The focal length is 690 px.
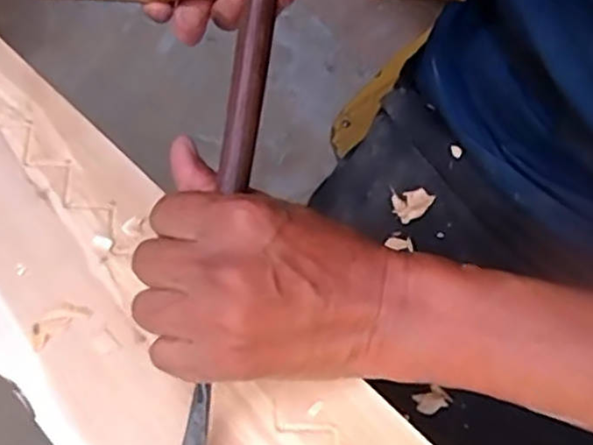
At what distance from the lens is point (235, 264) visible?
0.981 feet

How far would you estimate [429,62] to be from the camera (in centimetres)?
51.0

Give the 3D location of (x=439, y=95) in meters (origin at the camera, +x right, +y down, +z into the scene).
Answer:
(0.104, -0.093, 0.491)

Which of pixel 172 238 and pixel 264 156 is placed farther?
pixel 264 156

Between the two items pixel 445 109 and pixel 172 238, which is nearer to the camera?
pixel 172 238

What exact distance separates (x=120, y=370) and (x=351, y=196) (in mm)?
204

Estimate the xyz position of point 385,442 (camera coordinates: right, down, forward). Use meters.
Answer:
(0.044, 0.107, 0.345)

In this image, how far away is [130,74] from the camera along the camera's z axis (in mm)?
1250

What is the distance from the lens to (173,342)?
328 millimetres

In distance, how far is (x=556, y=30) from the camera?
0.335m

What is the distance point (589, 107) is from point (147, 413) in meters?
0.274

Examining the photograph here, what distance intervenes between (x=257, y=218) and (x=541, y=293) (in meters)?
0.133

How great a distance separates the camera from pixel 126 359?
375 mm

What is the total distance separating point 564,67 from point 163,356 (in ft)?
0.808

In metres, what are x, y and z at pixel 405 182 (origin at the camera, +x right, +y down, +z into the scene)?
(0.078, -0.029, 0.486)

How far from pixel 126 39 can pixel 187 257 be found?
103.7 centimetres

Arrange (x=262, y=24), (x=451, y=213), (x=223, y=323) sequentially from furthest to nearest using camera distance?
1. (x=451, y=213)
2. (x=262, y=24)
3. (x=223, y=323)

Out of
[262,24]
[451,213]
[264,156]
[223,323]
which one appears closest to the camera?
[223,323]

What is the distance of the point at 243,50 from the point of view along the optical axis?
34.6 centimetres

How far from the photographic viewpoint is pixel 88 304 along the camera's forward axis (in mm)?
392

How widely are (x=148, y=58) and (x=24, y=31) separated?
14.36 inches

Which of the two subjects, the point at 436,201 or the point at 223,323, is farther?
the point at 436,201

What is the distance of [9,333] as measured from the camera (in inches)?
15.16
